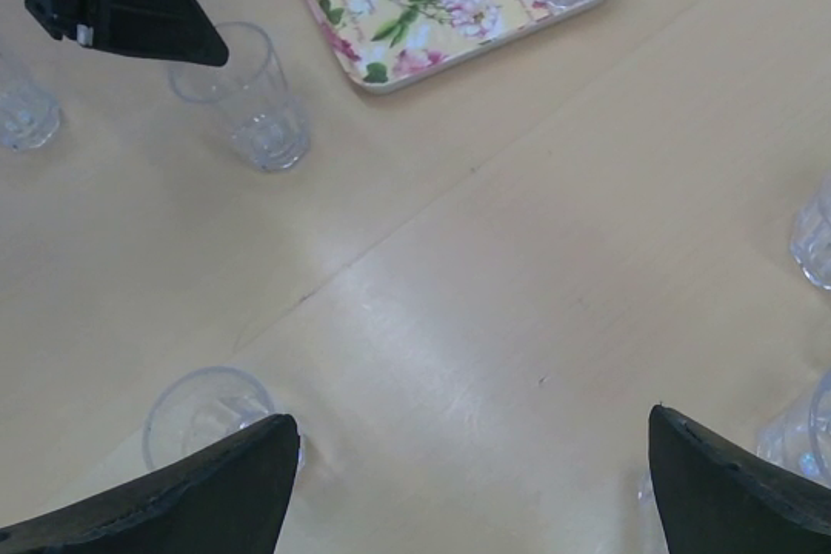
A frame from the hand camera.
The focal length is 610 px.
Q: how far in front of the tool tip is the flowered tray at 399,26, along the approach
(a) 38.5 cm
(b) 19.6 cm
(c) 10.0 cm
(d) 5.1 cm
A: (a) 38.5 cm
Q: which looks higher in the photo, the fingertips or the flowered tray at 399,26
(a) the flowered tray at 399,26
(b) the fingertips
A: (a) the flowered tray at 399,26
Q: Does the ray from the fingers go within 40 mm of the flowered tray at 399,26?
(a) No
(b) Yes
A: (a) No
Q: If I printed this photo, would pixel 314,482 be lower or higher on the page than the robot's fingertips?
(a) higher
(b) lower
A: (b) lower
